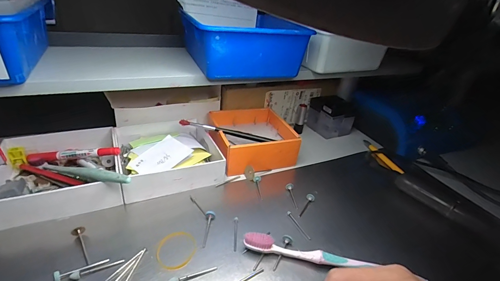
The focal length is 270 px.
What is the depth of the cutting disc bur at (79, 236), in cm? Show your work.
Edges: (73, 229), (90, 263)
Actual size: about 3.8 cm
Size in pixels = sqrt((90 - 73)^2 + (263 - 229)^2) = 38 px
Distance = focal length * actual size / size in pixels = 270 * 3.8 / 38 = 27.0 cm
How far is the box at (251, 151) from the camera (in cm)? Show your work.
Edges: (212, 139), (301, 139)
Actual size: about 14.9 cm
Size in pixels = 301 - 212 = 89 px
Distance = focal length * actual size / size in pixels = 270 * 14.9 / 89 = 45.2 cm
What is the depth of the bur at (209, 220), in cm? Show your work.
Edges: (207, 210), (204, 247)
Actual size: about 4.2 cm
Size in pixels = sqrt((207 - 204)^2 + (247 - 210)^2) = 37 px
Distance = focal length * actual size / size in pixels = 270 * 4.2 / 37 = 30.6 cm
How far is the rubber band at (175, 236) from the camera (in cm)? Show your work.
Edges: (156, 250), (196, 250)
Actual size: about 4.2 cm
Size in pixels = 196 - 156 = 40 px
Distance = focal length * actual size / size in pixels = 270 * 4.2 / 40 = 28.4 cm
